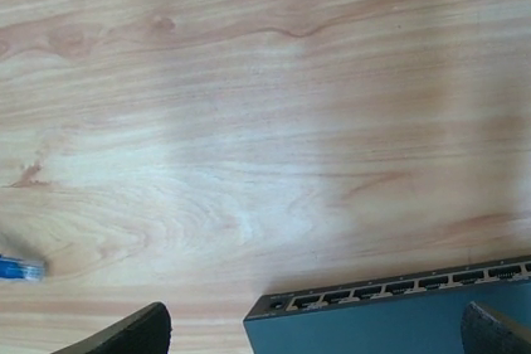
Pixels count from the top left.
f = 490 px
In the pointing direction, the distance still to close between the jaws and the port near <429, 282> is 1.8in.
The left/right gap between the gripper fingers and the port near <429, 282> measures 1.9in to the right.
